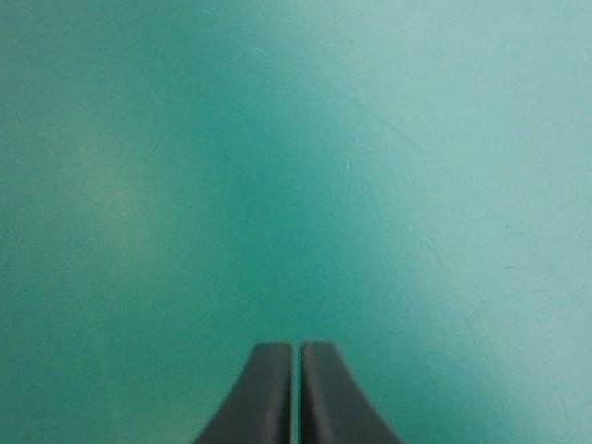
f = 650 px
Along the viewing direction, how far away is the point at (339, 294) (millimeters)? 385mm
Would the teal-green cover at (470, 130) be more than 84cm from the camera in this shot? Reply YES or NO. NO
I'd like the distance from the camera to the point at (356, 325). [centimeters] 37.8cm
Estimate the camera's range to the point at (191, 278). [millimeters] 410mm
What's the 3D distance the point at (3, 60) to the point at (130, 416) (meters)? 0.281m
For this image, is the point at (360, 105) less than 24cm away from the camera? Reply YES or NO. NO
